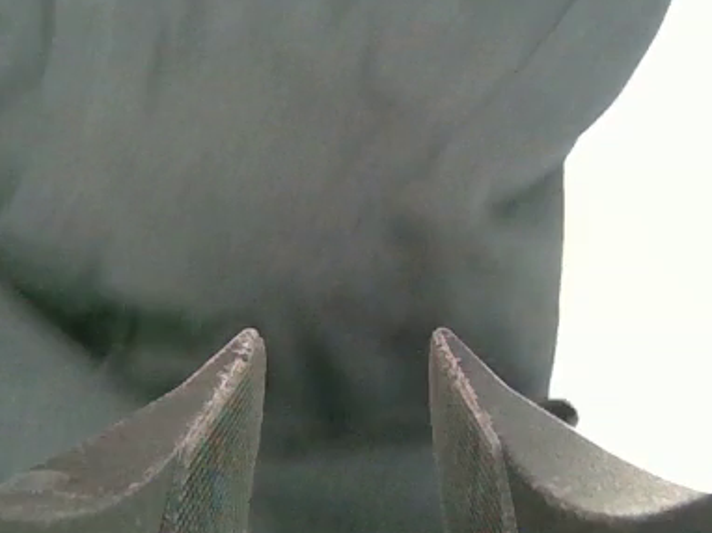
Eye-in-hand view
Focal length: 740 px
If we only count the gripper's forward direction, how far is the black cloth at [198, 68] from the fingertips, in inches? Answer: 4.7 in.
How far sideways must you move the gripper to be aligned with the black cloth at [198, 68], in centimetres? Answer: For the black cloth at [198, 68]: 4.9 cm to the left.
